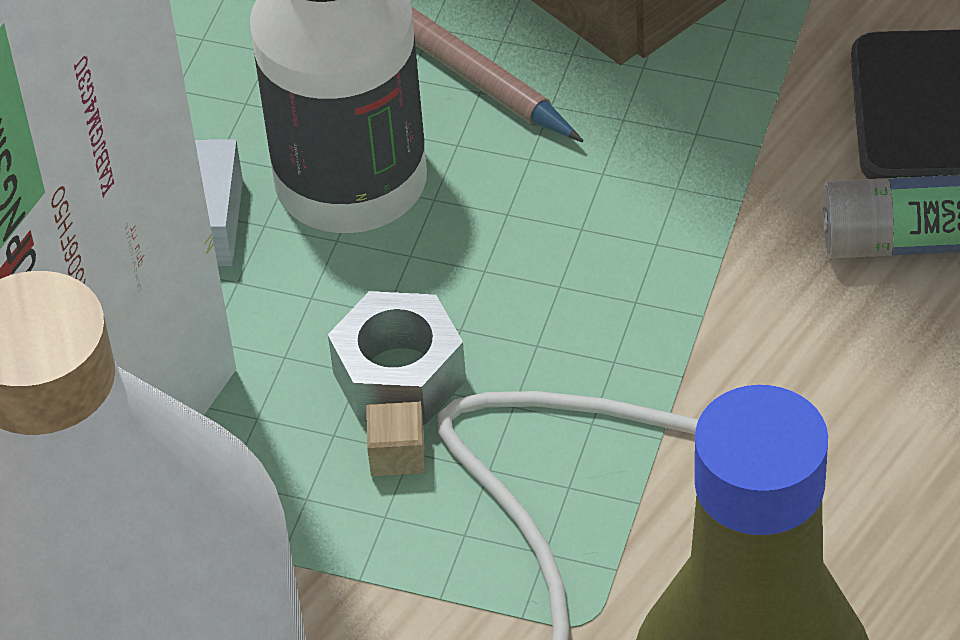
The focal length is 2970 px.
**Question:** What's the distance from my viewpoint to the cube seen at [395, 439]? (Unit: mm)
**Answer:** Approximately 942 millimeters.

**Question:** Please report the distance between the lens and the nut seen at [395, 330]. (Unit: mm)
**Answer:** Approximately 981 millimeters.

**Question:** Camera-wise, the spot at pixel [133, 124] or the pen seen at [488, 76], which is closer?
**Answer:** The spot at pixel [133, 124].

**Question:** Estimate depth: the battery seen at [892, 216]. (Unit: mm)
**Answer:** Approximately 985 millimeters.

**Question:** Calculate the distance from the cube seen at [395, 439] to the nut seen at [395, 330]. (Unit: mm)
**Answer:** Approximately 52 millimeters.

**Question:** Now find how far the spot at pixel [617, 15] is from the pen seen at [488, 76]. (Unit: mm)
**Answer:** Approximately 50 millimeters.

